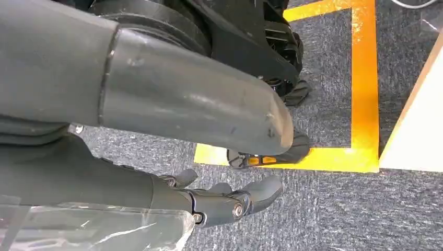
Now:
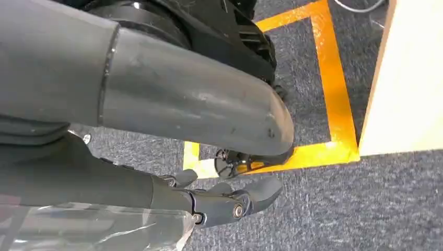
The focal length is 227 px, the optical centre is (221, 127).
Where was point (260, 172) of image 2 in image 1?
[272, 167]
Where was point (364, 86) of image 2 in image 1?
[399, 93]
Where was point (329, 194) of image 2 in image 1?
[339, 202]
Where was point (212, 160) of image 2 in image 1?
[225, 149]
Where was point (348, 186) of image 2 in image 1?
[361, 197]
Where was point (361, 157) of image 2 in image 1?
[381, 169]
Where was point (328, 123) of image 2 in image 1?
[351, 128]
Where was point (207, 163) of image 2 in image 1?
[220, 151]
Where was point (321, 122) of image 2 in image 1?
[343, 126]
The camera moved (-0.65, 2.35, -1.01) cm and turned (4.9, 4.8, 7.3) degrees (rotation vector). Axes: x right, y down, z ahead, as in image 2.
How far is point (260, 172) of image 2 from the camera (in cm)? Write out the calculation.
Match in image 1: (272, 167)
Lens distortion: small
With the camera's turn undone = (272, 167) rotated by (-4.9, -4.8, -7.3) degrees = (259, 181)
Parallax in y = 181 - 172 = 9 px, too small to triangulate
Depth ≈ 61.7 cm
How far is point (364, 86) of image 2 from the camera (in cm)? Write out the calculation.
Match in image 1: (399, 93)
Lens distortion: small
With the camera's turn undone = (399, 93) rotated by (-4.9, -4.8, -7.3) degrees = (364, 94)
Parallax in y = 94 - 86 = 8 px, too small to triangulate
Depth ≈ 58.4 cm
